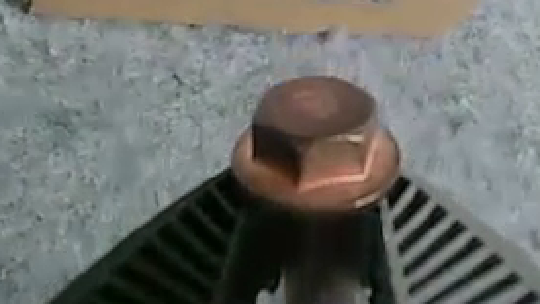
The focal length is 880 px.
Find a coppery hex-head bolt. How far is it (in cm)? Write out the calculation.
Position in the image: (315, 152)
Edges: (237, 144), (396, 144)
Span in pixels = 396 - 237 = 159 px
Actual span ≈ 2.2 cm
Depth = focal length · actual span / span in pixels = 880 · 2.2 / 159 = 12.2 cm
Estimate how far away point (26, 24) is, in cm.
27.8
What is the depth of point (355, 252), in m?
0.12
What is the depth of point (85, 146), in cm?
26.3
